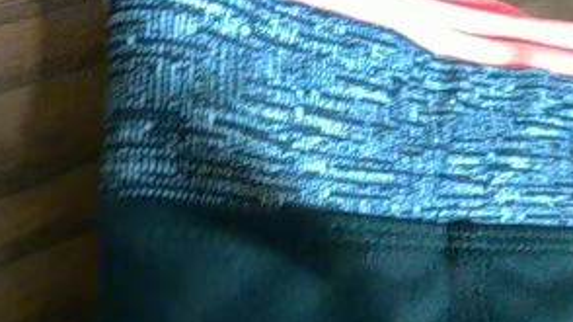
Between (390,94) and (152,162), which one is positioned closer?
(152,162)

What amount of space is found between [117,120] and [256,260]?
0.036 m

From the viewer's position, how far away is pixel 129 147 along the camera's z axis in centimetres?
10.8

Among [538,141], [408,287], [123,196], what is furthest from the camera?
[538,141]

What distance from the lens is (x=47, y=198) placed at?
0.370 feet

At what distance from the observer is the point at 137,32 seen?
108 mm

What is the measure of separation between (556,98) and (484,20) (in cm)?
2.6

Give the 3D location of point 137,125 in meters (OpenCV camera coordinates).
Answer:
(-0.026, -0.006, 0.108)

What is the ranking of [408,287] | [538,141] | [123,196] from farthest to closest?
[538,141] > [408,287] > [123,196]

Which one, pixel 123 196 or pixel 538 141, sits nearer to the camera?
pixel 123 196

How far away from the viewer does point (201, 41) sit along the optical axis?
0.114m

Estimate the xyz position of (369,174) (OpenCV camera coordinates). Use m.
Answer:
(0.017, 0.003, 0.133)

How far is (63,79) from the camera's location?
11.8cm

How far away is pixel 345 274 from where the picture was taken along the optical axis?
0.126 m

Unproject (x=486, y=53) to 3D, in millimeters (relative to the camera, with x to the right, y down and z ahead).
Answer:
(46, -25, 154)

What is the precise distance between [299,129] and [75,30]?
4.8 centimetres

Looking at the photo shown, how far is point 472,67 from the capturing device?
5.95 inches

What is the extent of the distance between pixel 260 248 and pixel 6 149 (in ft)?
0.162

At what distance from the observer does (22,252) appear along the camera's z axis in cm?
10.8

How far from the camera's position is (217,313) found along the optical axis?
110 mm

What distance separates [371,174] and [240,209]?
0.103 ft

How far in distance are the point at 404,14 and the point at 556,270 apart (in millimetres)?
70

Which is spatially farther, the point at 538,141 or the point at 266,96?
the point at 538,141
